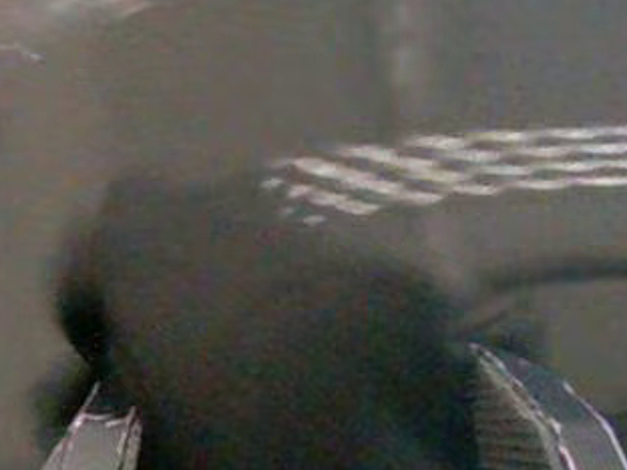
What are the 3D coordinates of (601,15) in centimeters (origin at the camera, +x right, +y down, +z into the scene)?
(10.1, -7.7, 30.9)

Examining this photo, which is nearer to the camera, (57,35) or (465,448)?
(465,448)

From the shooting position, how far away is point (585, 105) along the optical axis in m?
0.318

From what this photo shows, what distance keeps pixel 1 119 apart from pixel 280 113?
0.364ft

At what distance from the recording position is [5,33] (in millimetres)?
311

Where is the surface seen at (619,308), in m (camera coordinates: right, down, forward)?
(0.118, 0.029, 0.336)

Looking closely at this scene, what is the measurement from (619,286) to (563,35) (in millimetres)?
99

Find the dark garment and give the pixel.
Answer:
(290, 456)

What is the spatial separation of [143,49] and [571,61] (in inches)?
6.19

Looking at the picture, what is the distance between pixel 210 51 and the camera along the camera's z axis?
1.020 feet

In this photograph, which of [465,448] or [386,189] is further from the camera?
[386,189]

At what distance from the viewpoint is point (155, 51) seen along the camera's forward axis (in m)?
0.311

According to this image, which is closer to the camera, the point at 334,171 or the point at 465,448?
the point at 465,448

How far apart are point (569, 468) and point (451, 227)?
25.0 centimetres

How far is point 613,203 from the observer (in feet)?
1.074

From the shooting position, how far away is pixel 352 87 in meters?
0.315

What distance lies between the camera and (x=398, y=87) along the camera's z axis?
316 millimetres

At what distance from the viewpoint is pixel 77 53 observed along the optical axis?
12.26 inches
